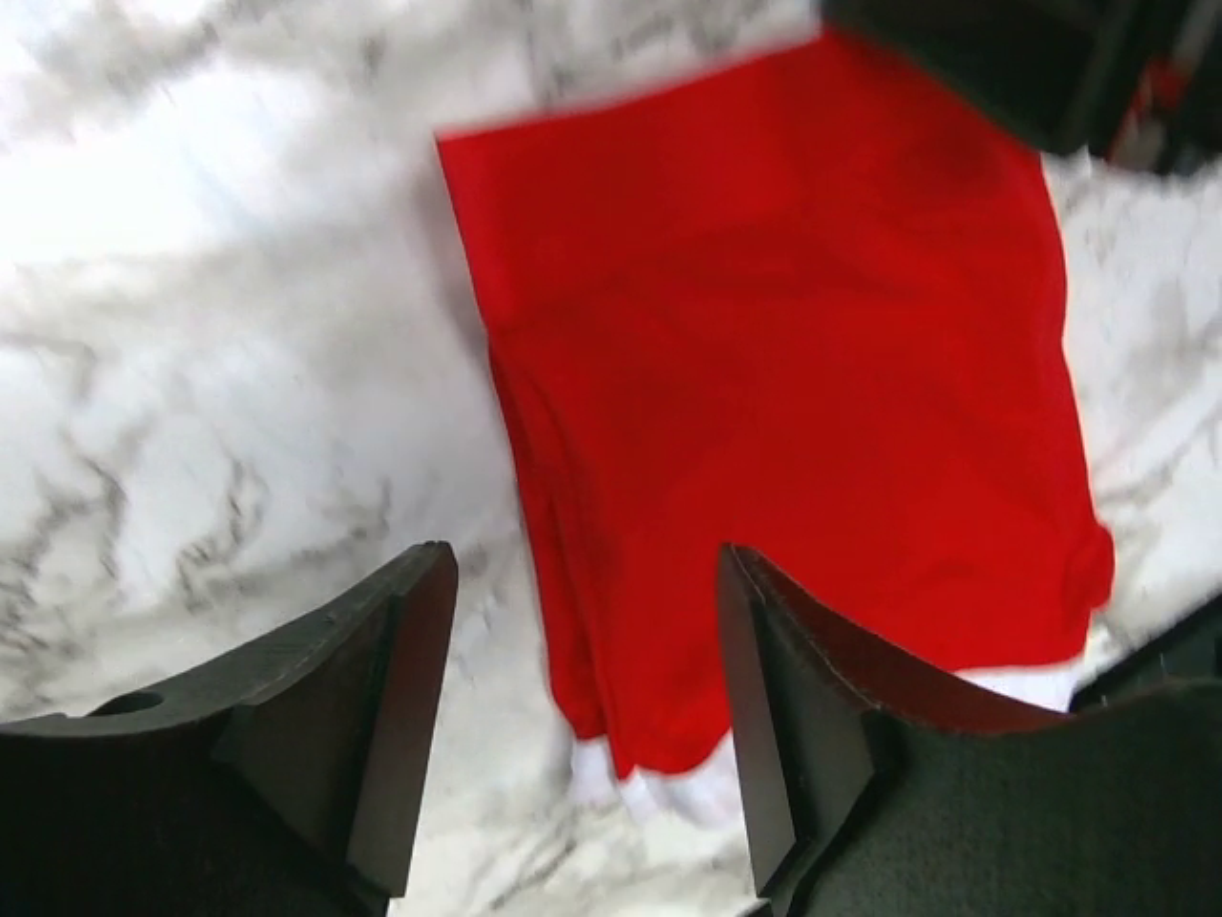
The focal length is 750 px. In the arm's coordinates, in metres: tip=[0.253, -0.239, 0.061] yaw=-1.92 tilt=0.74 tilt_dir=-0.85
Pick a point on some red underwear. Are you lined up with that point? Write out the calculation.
Red underwear: at (770, 277)
Spot straight below the gripper: (517, 502)
Gap right in the image ≈ 0.064 m
Gap up in the image ≈ 0.056 m
Image right, in the arm's axes = (cos(yaw), sin(yaw)) = (cos(-1.92), sin(-1.92)) = (-0.342, -0.940)
Image up, in the arm's axes = (-sin(yaw), cos(yaw)) = (0.940, -0.342)
Move = gap right · image right + gap up · image up = 0.064 · (-0.342, -0.940) + 0.056 · (0.940, -0.342) = (0.031, -0.079) m
Goal = tip + move = (0.253, -0.239) + (0.031, -0.079) = (0.284, -0.318) m
Distance to move = √(0.031² + (-0.079)²) = 0.085 m
Lined up (within 0.02 m)? 0.085 ≥ 0.02, so no
